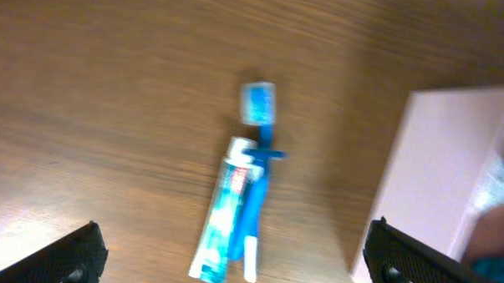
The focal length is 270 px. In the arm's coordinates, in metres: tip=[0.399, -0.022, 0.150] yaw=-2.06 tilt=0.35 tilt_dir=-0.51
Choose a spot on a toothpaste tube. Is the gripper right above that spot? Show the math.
Toothpaste tube: at (209, 262)
Going straight down, the gripper lands at: (234, 162)
Gap right in the picture: about -0.023 m
Gap up in the picture: about -0.098 m
Picture right, in the arm's axes = (cos(yaw), sin(yaw)) = (cos(-2.06), sin(-2.06)) = (-0.470, -0.883)
Picture up, in the arm's axes = (-sin(yaw), cos(yaw)) = (0.883, -0.470)
Move = gap right * picture right + gap up * picture up = -0.023 * (-0.470, -0.883) + (-0.098) * (0.883, -0.470) = (-0.076, 0.066) m
Goal = tip + move = (0.399, -0.022) + (-0.076, 0.066) = (0.323, 0.044) m
Length of the move = sqrt((-0.076)^2 + 0.066^2) = 0.101 m
Lined up (within 0.02 m)? 0.101 >= 0.02, so no
